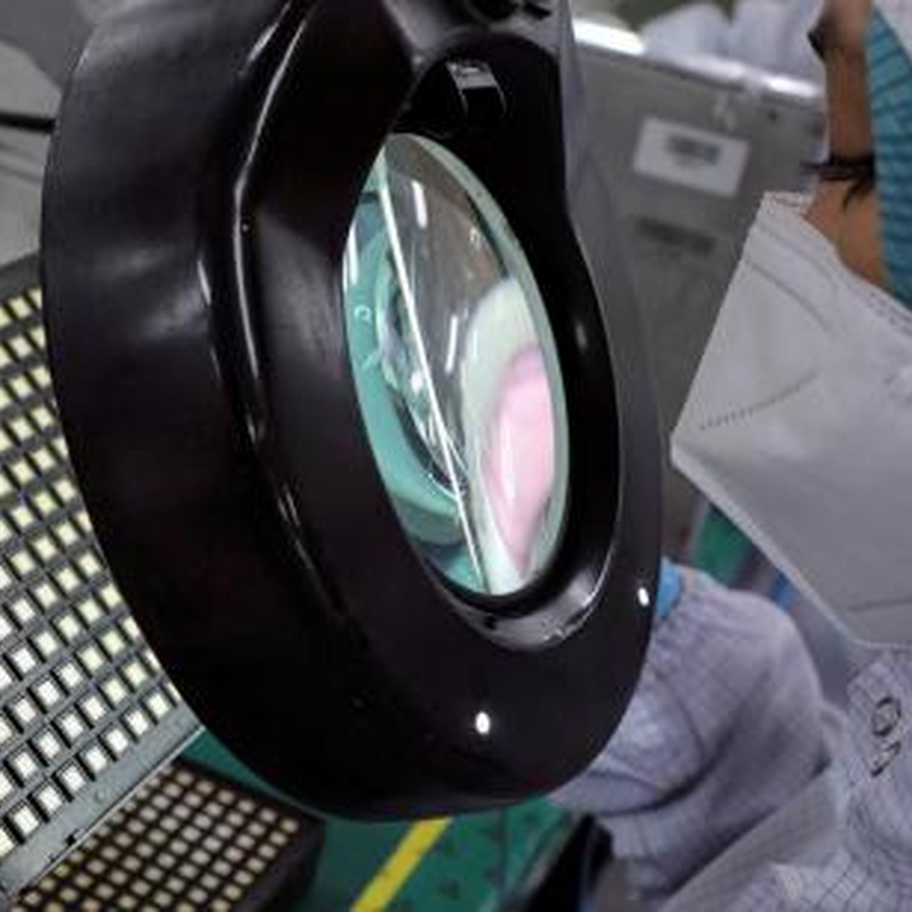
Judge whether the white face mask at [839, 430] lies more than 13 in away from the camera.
yes

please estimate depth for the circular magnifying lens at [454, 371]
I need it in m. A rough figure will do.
0.66

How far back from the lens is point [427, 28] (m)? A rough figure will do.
0.57

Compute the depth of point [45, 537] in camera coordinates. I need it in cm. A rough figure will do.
76

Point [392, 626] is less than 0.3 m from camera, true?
no

